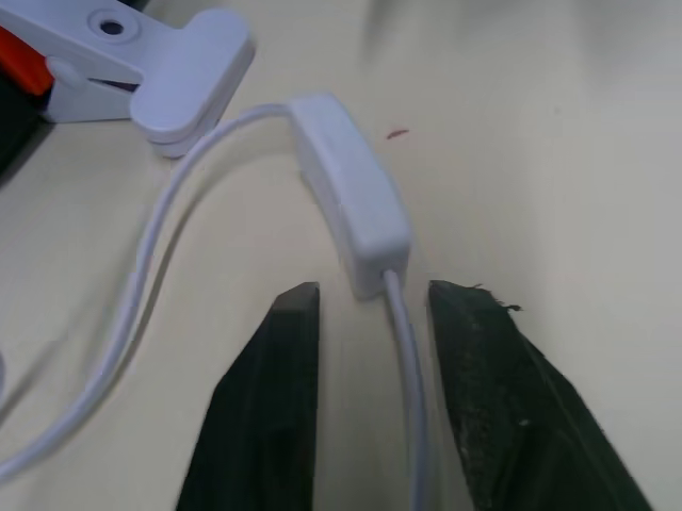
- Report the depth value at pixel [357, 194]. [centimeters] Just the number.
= 9.6
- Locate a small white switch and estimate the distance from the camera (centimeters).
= [352, 192], 9.7 centimeters
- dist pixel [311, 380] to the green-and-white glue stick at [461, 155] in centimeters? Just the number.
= no green-and-white glue stick visible
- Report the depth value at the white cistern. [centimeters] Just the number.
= not found
